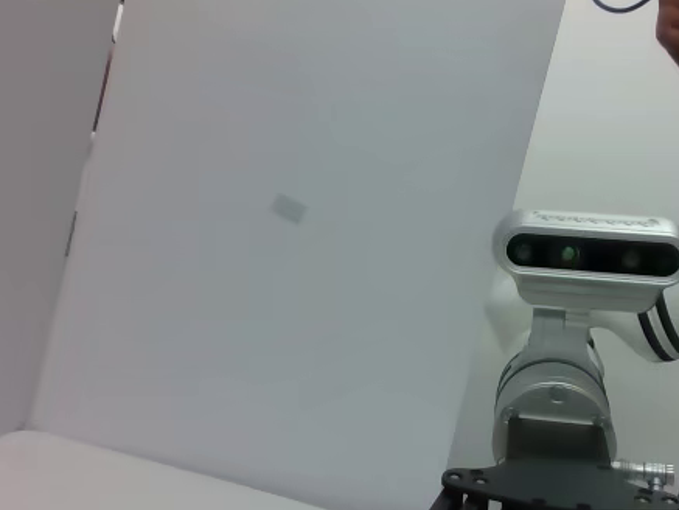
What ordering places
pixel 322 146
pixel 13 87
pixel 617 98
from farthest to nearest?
pixel 617 98 → pixel 322 146 → pixel 13 87

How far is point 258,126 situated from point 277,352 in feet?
0.698

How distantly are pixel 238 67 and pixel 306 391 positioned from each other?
0.310m

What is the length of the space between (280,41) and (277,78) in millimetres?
34

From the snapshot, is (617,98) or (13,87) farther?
(617,98)

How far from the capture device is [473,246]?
2.836ft

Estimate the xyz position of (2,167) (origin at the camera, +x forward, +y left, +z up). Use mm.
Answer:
(788, 271, 70)

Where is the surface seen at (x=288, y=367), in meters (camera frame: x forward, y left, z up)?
(0.890, 0.048, -0.106)

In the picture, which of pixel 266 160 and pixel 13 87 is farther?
pixel 266 160

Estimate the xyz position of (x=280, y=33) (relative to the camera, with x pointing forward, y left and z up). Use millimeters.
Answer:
(899, 54, 206)

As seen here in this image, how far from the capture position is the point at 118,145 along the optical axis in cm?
92.5

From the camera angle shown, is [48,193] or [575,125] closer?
[48,193]

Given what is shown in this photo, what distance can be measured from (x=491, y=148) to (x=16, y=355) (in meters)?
0.471

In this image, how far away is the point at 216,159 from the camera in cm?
90.8

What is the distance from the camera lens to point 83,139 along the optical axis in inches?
36.00

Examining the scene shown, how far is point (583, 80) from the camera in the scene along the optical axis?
167.5cm

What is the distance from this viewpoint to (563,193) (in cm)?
166.3

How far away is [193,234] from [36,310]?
0.522 feet

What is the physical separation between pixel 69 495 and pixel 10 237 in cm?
22.5

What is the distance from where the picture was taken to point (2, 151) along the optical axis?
0.783 meters

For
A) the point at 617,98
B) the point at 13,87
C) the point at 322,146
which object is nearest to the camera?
the point at 13,87

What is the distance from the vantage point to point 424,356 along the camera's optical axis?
0.869 meters

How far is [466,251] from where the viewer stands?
2.838 feet
